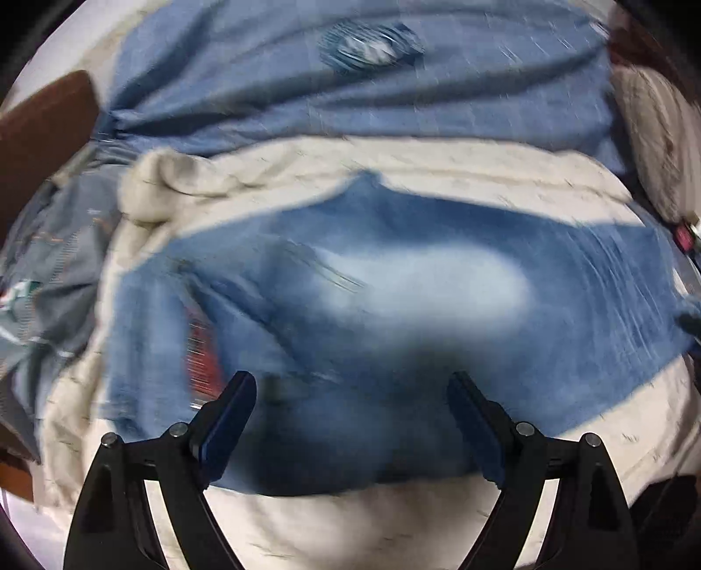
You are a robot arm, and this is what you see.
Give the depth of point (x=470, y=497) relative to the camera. 113 millimeters
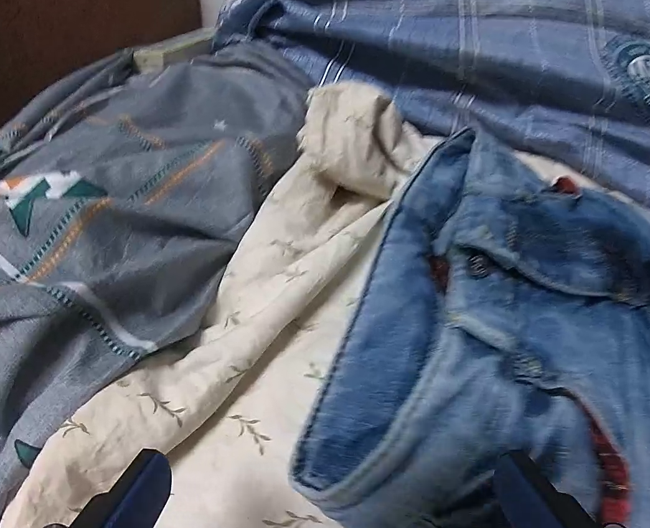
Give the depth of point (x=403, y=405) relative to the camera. 138 millimeters
